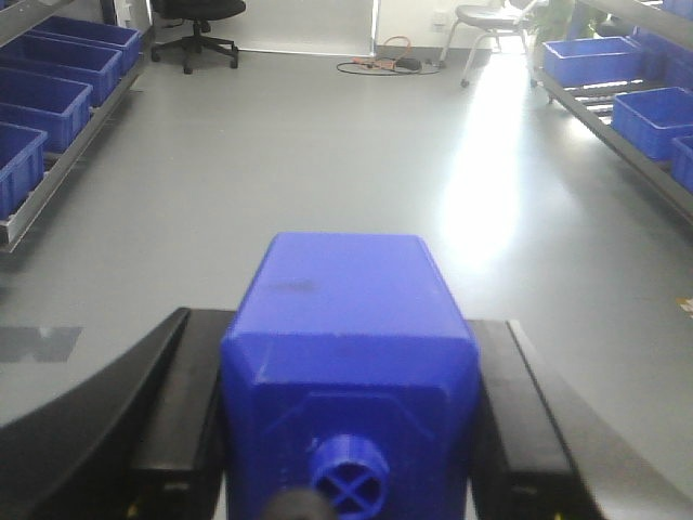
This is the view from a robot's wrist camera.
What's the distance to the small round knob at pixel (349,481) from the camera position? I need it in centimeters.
8
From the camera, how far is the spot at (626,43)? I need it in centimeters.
300
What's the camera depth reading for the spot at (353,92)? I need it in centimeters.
336
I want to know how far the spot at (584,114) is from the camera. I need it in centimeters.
268
